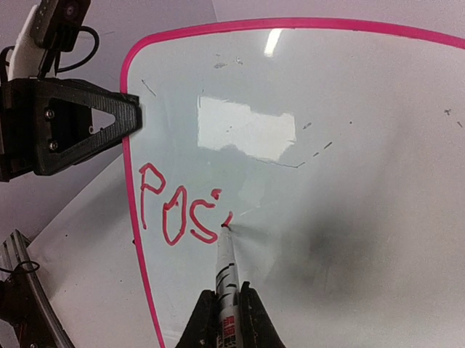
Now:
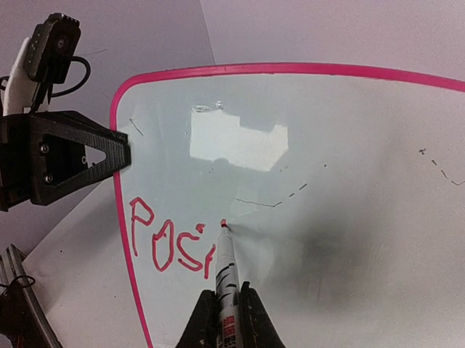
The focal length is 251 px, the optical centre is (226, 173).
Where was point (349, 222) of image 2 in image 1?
[376, 184]
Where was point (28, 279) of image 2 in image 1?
[32, 264]
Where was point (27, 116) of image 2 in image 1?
[33, 81]
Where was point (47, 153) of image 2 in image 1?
[53, 118]
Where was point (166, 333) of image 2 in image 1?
[175, 315]
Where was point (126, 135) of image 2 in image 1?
[138, 97]
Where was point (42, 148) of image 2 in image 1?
[47, 113]
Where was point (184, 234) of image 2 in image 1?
[198, 201]
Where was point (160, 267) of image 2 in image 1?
[171, 241]
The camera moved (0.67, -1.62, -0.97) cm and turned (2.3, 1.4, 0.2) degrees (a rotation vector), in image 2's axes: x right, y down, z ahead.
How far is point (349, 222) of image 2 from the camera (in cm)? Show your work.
Match in image 1: (376, 184)
Lens distortion: too large to triangulate
Estimated depth ≈ 12.2 cm
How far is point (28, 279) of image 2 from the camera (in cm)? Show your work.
Match in image 1: (32, 264)
Lens distortion: too large to triangulate
Estimated depth ≈ 36.4 cm
